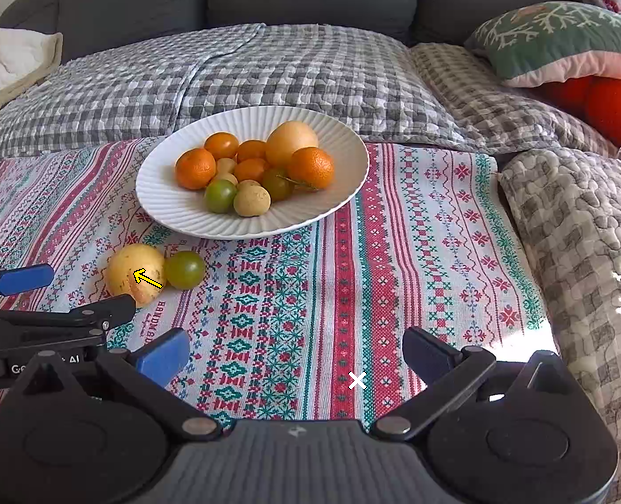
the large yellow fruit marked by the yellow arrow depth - 21cm
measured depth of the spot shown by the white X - 19cm
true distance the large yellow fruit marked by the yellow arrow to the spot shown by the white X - 16cm
